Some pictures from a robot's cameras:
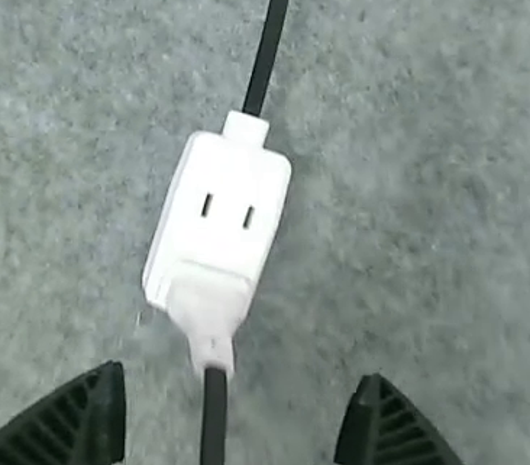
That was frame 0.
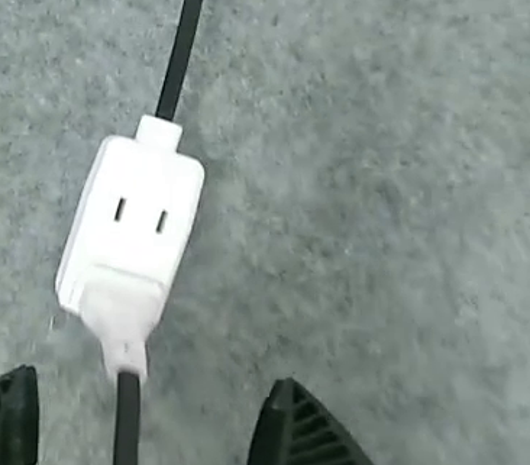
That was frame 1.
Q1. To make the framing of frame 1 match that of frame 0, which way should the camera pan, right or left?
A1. left

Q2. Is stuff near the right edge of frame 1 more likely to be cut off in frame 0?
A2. yes

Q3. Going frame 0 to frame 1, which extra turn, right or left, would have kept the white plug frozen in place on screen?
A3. left

